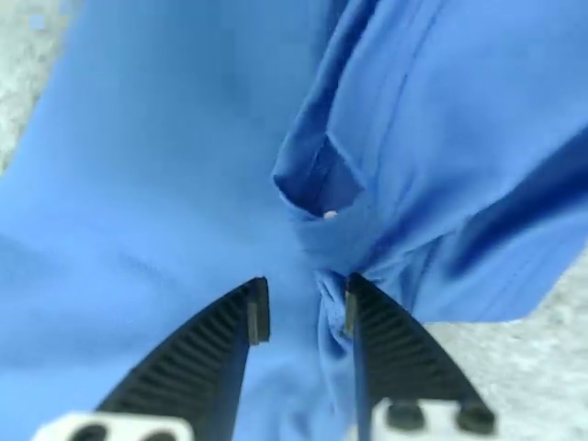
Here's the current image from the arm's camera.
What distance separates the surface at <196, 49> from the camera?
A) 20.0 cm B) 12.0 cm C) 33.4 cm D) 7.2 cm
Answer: B) 12.0 cm
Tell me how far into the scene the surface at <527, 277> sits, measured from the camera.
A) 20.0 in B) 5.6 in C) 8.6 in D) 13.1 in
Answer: B) 5.6 in
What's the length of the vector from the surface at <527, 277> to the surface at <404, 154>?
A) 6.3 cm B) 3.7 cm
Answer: A) 6.3 cm
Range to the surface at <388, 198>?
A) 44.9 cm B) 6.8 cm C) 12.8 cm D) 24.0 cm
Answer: C) 12.8 cm
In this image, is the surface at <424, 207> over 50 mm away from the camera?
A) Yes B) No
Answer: A) Yes
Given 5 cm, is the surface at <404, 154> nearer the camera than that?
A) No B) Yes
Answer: A) No
